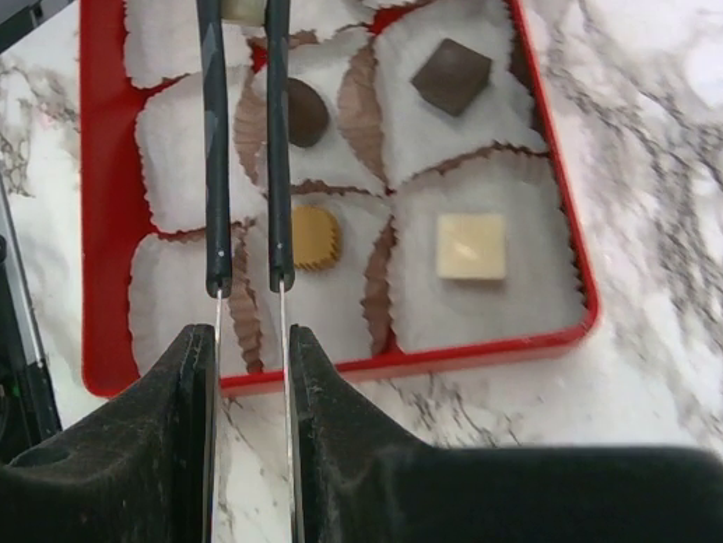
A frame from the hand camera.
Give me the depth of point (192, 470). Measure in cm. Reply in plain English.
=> Point (192, 470) is at a depth of 8.6 centimeters.
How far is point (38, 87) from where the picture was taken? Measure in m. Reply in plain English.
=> Measured from the camera, point (38, 87) is 0.364 meters away.
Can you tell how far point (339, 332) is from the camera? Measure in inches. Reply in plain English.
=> From where the picture was taken, point (339, 332) is about 10.8 inches away.
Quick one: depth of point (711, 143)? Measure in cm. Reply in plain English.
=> Point (711, 143) is at a depth of 26.2 centimeters.
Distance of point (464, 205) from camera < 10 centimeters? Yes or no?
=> No.
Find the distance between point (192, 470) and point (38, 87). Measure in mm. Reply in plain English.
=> The actual distance between point (192, 470) and point (38, 87) is close to 364 millimeters.
